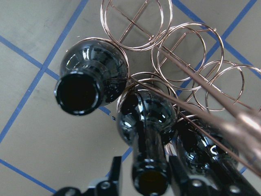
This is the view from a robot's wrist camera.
left-right and up-down from the gripper axis to the basket at column 134, row 24:
left by 0.7 cm; up by 17.3 cm
forward end effector travel left to the basket at column 134, row 24:
19.1 cm
